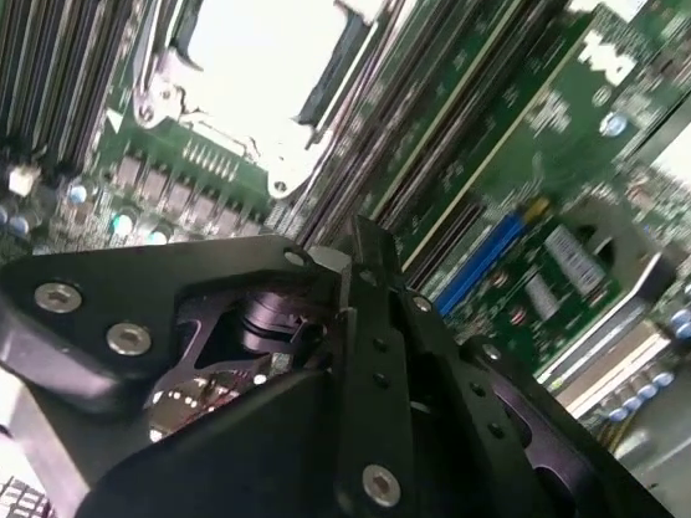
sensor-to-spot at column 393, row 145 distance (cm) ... 18.5
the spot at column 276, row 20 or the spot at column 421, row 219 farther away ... spot at column 421, row 219
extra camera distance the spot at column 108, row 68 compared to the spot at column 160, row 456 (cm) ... 11.2
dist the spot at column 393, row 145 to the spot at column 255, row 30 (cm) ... 6.2
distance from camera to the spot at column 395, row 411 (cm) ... 8.0
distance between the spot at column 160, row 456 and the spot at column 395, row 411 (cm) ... 3.7
